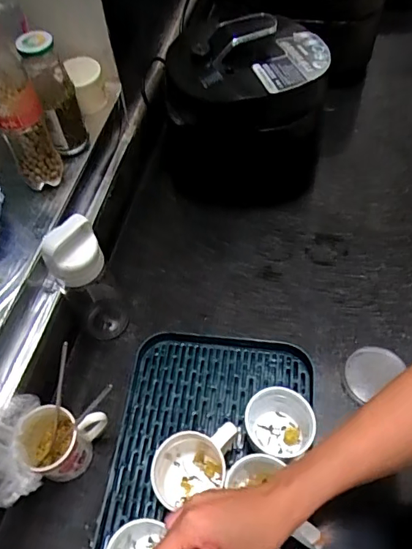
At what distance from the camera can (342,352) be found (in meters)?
0.675

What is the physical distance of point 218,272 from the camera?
2.507 ft

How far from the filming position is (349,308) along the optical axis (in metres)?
0.714

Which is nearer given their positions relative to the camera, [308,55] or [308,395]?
[308,395]

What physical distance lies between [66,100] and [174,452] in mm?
485

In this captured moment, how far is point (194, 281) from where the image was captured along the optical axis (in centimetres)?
75.8

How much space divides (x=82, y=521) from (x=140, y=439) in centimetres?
11.8

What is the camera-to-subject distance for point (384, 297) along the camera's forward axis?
719 mm

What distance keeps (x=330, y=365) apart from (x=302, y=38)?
506mm

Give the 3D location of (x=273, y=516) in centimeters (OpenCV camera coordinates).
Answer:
(5.1, 18.5, 35.6)

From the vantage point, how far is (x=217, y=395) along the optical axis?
63.8 cm

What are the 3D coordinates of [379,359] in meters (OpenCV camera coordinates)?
(0.239, 0.117, 0.642)

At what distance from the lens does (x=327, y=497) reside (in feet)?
1.185

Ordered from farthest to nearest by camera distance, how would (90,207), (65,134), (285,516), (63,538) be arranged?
(90,207)
(65,134)
(63,538)
(285,516)

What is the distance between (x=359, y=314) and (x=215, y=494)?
1.365ft

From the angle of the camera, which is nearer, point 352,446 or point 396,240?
point 352,446

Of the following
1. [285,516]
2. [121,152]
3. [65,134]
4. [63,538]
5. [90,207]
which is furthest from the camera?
[121,152]

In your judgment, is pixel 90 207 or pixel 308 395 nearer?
pixel 308 395

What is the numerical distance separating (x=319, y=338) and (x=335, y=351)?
0.029m

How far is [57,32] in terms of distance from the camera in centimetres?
70.1

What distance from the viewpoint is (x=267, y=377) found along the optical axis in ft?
2.135

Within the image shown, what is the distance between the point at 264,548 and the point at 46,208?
0.496m

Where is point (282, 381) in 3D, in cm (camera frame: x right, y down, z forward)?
(10.6, 14.9, 64.6)
